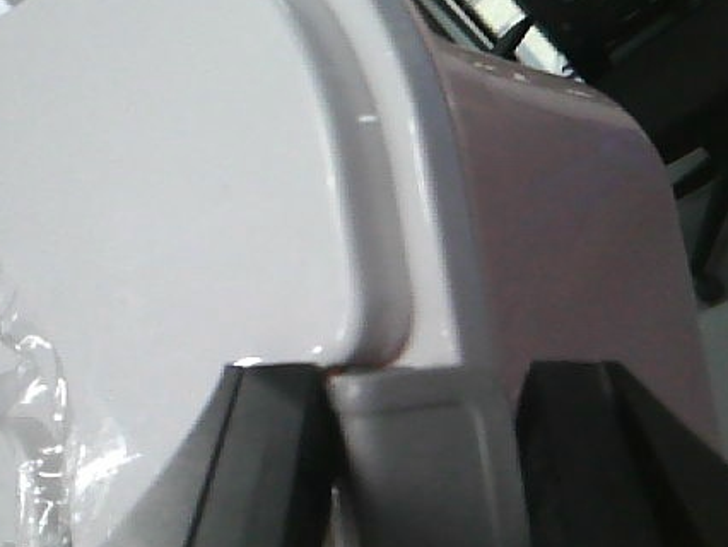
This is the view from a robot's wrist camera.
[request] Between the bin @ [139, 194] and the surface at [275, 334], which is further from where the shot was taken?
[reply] the bin @ [139, 194]
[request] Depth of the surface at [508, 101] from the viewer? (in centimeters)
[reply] ~14.5 centimeters
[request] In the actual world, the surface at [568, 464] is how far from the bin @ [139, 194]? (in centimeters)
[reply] ~7.7 centimeters
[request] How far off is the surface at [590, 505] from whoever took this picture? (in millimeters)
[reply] ~83 millimeters
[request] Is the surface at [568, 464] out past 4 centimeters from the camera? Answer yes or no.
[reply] yes
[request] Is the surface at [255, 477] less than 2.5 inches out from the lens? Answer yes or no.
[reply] no
